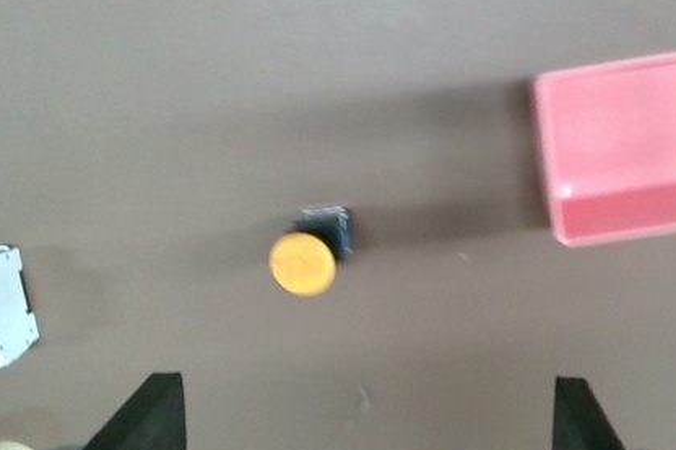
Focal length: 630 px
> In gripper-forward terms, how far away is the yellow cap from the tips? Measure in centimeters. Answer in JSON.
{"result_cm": 22.7}
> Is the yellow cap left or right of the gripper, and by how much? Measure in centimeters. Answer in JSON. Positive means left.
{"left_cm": 5.8}
